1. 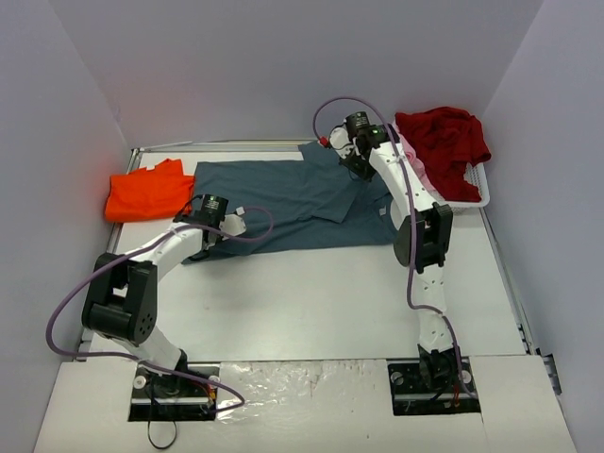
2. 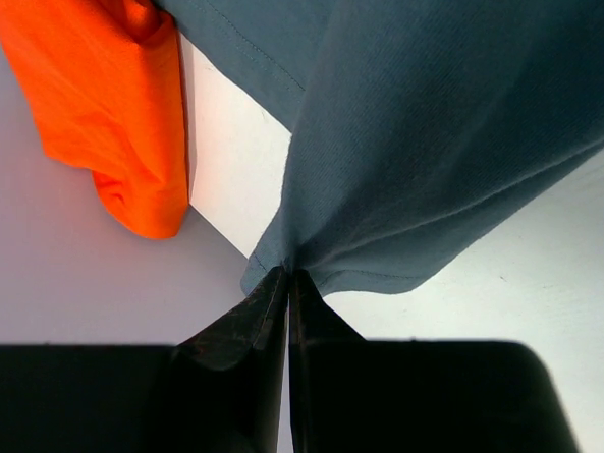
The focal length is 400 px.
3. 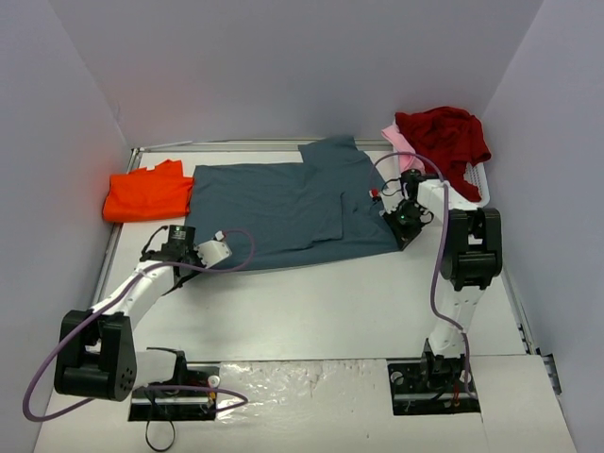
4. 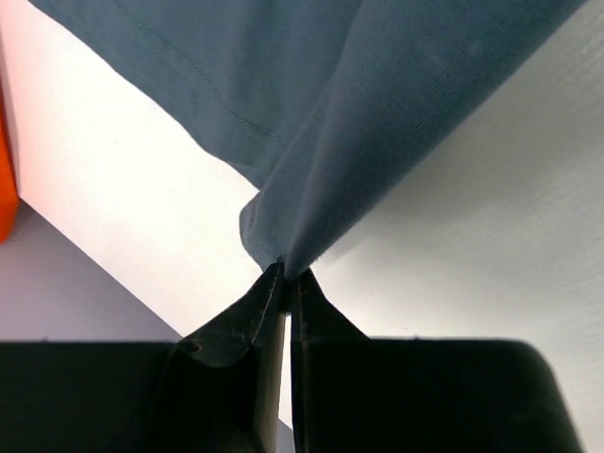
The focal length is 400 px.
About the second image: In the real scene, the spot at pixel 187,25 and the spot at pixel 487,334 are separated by 9 in, point to point.
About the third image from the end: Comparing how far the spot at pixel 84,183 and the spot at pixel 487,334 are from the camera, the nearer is the spot at pixel 487,334.
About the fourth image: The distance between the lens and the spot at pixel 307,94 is 6 in.
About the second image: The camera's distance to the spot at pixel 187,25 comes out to 8 in.
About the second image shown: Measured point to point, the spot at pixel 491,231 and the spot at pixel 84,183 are 16 in apart.
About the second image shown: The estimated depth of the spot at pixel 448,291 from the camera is 8 in.
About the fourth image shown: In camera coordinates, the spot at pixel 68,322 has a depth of 13 in.
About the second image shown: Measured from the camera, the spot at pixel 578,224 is 5 in away.
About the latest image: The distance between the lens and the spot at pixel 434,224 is 6 in.
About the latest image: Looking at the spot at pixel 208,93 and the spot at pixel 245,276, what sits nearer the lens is the spot at pixel 208,93.
